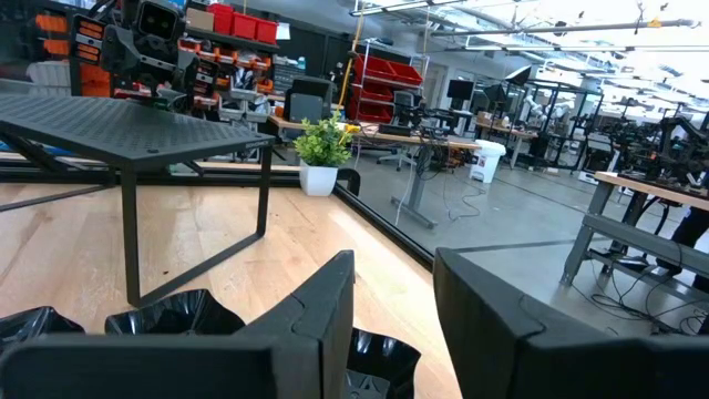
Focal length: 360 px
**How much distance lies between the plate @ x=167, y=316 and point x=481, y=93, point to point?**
roughly 510.8 centimetres

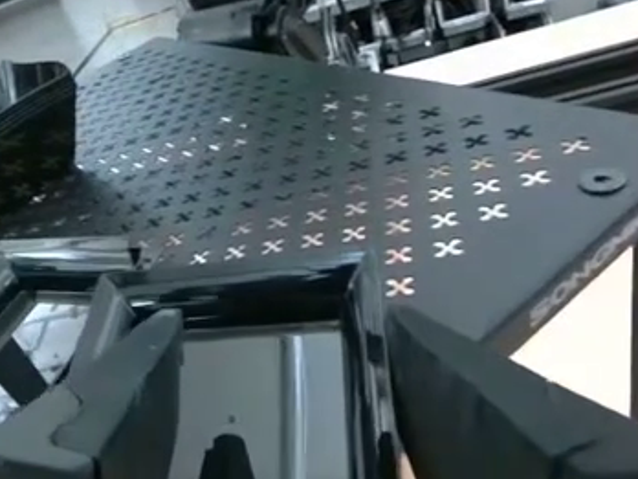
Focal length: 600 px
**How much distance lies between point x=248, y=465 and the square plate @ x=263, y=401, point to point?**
roughly 1.3 centimetres

